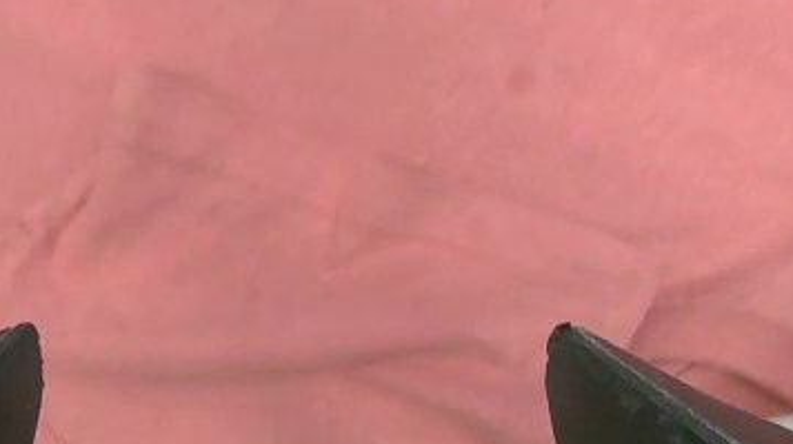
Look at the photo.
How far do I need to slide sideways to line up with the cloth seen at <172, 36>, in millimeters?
41 mm to the left
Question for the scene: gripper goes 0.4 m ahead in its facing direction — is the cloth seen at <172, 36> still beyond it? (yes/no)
no
